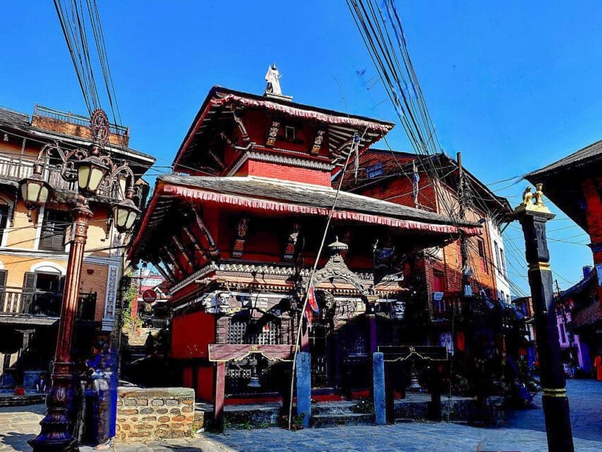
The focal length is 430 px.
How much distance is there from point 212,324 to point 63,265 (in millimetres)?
14812

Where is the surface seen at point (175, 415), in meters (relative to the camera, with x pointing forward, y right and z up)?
(8.17, -2.38, -3.59)

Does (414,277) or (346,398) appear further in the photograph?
(414,277)

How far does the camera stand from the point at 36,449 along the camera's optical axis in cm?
546

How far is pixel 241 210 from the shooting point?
10.4 m

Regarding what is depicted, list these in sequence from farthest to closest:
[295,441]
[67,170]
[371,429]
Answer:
[371,429], [295,441], [67,170]

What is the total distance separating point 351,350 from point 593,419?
7.04 meters

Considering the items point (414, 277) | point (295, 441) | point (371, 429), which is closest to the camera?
point (295, 441)

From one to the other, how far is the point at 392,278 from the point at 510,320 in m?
7.48

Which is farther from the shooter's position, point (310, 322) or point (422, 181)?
point (422, 181)

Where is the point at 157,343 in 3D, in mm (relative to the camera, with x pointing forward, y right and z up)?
(19029, -6359, -5205)

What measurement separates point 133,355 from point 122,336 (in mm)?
7114

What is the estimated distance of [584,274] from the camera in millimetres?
43864

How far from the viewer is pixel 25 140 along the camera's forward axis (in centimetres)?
2203

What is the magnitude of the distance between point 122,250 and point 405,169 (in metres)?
15.9

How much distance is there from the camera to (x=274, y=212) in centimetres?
1028

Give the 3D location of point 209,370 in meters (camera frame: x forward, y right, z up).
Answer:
(10.96, -2.33, -3.67)

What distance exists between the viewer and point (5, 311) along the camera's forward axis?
19.8 metres

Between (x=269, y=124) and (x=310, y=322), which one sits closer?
(x=310, y=322)

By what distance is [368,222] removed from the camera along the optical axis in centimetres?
1087

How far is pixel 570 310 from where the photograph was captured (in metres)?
42.1

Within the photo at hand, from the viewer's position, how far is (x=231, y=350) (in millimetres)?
8906

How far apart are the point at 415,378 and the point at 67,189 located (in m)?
19.7
